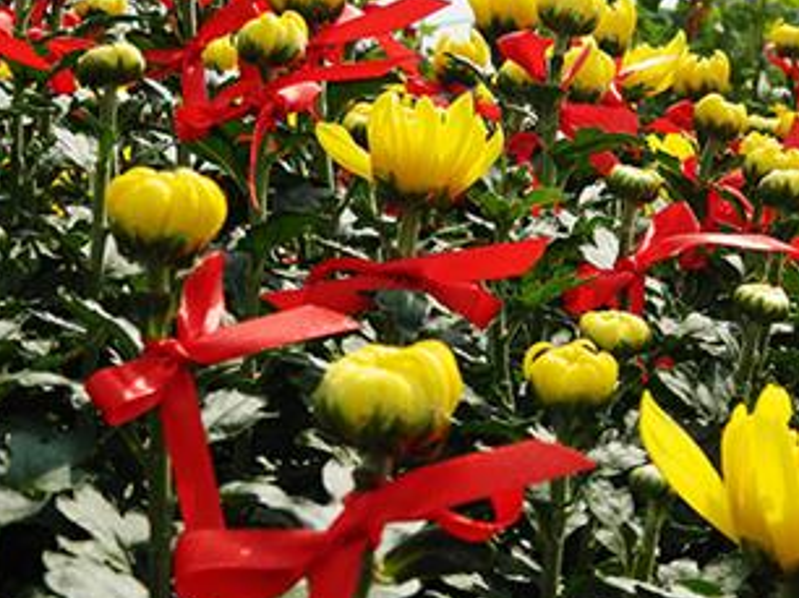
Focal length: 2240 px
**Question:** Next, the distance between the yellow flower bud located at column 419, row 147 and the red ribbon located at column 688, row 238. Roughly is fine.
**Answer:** Estimated: 0.17 m.

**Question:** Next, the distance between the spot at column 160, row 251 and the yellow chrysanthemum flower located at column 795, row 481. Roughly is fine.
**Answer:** Estimated: 0.22 m.

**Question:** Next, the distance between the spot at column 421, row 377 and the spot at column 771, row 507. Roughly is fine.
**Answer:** Estimated: 0.12 m.

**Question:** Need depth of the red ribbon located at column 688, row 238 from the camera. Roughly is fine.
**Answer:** I'd say 0.93 m.

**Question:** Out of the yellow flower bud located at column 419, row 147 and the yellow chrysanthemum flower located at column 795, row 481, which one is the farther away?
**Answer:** The yellow flower bud lies farther out.

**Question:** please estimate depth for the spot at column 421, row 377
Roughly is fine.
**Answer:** Around 0.64 m.

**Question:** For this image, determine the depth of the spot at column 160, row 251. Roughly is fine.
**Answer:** Estimated at 0.72 m.

